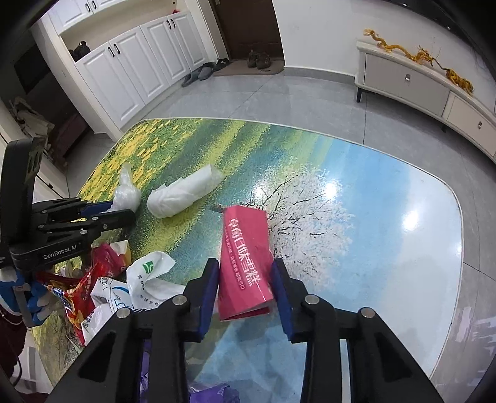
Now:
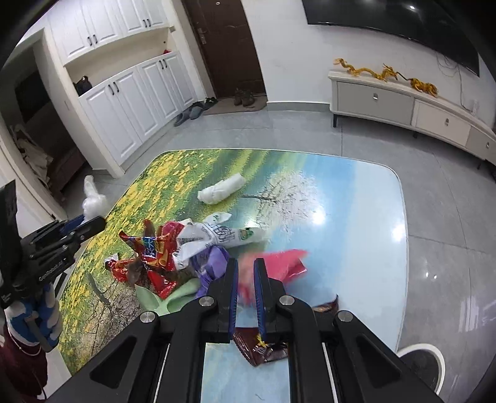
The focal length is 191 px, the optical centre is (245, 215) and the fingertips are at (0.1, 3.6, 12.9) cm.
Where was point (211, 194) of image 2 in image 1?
[160, 204]
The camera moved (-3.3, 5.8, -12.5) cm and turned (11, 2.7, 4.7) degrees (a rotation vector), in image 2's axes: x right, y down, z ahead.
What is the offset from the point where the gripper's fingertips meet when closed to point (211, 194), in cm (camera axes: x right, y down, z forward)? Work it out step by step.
Match in image 1: (160, 204)
Lens distortion: small
Corrected for the turn = (160, 204) rotated by (-11, -2.7, -4.7) degrees = (149, 249)
Shift in x = 149 - 211 = -62 px
Pixels from centre = 149 - 245 = -96 px
Depth = (focal length × move right - pixels from centre × move ahead) / shift = (191 × (-3.3) - (-96) × (-12.5)) / (-62) = (-630.3 - 1200) / (-62) = -1830.3 / (-62) = 29.5 cm
Right of the camera ≈ -5.4 cm
Down from the camera ≈ -3.2 cm
Offset = (right, down, depth) - fingertips = (-5.4, -3.2, 29.5) - (0.1, 3.6, 12.9) = (-5.5, -6.8, 16.6) cm
Would closing now pinch that exact spot? no
